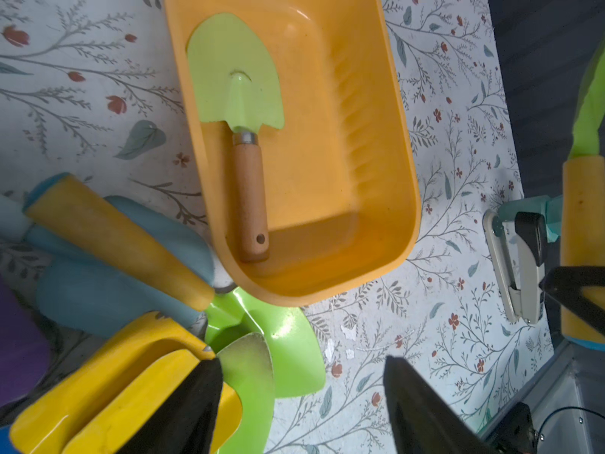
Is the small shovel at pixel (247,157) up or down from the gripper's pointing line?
Up
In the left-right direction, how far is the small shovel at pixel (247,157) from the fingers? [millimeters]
36 mm left
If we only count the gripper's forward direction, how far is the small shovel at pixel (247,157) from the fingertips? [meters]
Roughly 0.118 m
